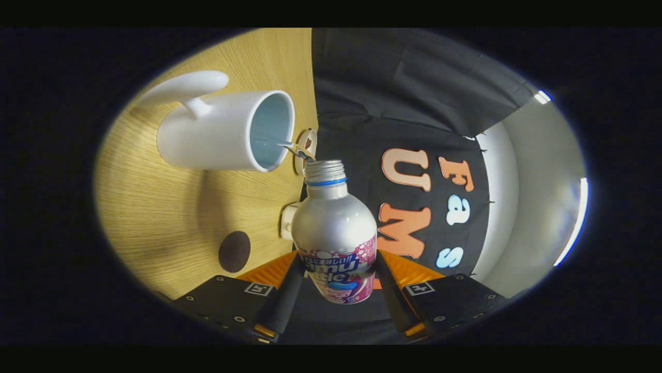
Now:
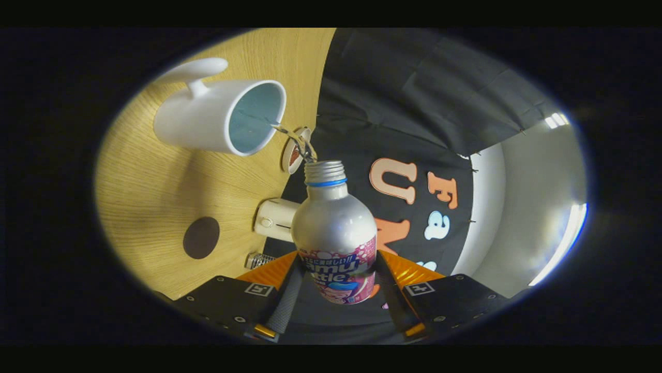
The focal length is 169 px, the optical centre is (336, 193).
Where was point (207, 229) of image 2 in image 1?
[239, 242]
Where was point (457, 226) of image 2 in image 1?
[477, 208]
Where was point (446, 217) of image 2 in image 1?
[464, 201]
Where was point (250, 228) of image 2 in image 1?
[277, 235]
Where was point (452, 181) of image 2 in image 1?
[463, 163]
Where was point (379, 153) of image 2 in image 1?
[387, 144]
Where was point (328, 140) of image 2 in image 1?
[333, 137]
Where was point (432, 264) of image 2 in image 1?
[459, 250]
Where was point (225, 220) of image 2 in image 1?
[253, 231]
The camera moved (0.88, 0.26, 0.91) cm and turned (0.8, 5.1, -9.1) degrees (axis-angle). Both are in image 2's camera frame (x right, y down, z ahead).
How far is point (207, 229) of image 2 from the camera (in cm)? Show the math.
In image 1: (239, 242)
Lens distortion: too large to triangulate
Depth ≈ 22.4 cm
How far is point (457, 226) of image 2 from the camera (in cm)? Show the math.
In image 1: (477, 208)
Lens distortion: too large to triangulate
Depth ≈ 91.0 cm
